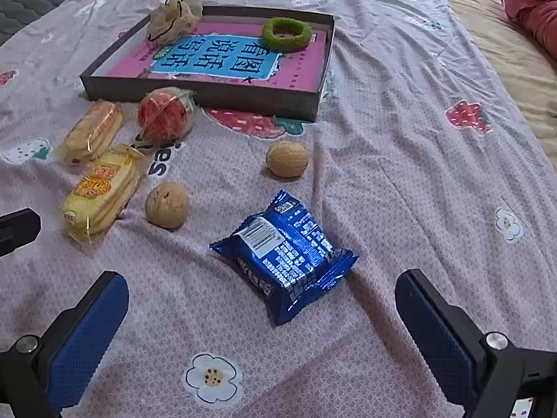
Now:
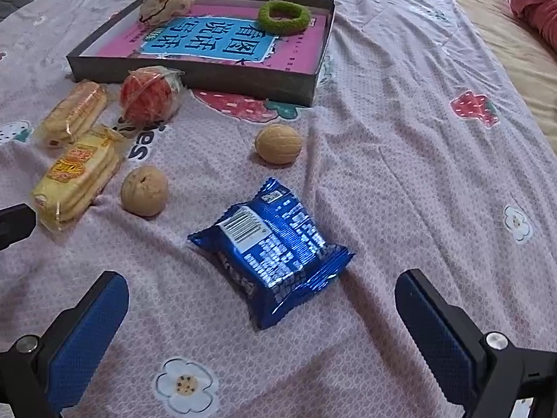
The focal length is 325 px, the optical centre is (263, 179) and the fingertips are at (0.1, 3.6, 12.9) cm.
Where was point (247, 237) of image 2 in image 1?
[263, 245]
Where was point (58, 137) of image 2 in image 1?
[79, 155]
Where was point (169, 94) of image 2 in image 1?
[184, 114]
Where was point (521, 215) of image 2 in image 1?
[512, 216]
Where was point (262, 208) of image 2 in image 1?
[276, 218]
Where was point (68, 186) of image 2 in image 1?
[96, 202]
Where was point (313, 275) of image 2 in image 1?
[322, 276]
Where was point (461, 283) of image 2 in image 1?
[455, 280]
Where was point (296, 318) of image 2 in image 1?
[308, 315]
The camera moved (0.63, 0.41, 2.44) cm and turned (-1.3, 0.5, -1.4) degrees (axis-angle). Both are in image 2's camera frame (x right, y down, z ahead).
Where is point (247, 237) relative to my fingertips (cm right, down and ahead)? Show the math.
In image 1: (263, 245)
Lens distortion: small
With the camera's turn undone = (263, 245) rotated by (1.3, -0.5, 1.4) degrees = (259, 237)
Disparity in x = 259 - 247 = 12 px
Pixels from centre = 259 - 263 = -4 px
Depth = (focal length * move right - pixels from centre * move ahead) / disparity = (325 * 0.63 - (-4) * 2.44) / 12 = (204.75 - (-9.76)) / 12 = 214.51 / 12 = 17.9 cm
Right of the camera = (x - centre x) * depth / focal length = (247 - 263) * 17.9 / 325 = -0.9 cm
Down from the camera = (y - centre y) * depth / focal length = (237 - 179) * 17.9 / 325 = 3.2 cm
Offset = (right, down, depth) - fingertips = (-0.9, 3.2, 17.9) - (0.1, 3.6, 12.9) = (-1.0, -0.4, 5.0) cm
Would the fingertips close on that exact spot? no
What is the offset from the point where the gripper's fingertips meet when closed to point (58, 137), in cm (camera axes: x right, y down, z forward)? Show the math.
In image 1: (79, 155)
Lens distortion: too large to triangulate
Estimated depth: about 24.1 cm
Right of the camera: about -18.0 cm
Down from the camera: about -3.7 cm
Offset = (right, down, depth) - fingertips = (-18.0, -3.7, 24.1) - (0.1, 3.6, 12.9) = (-18.1, -7.3, 11.2) cm
Would the fingertips close on that exact spot? no
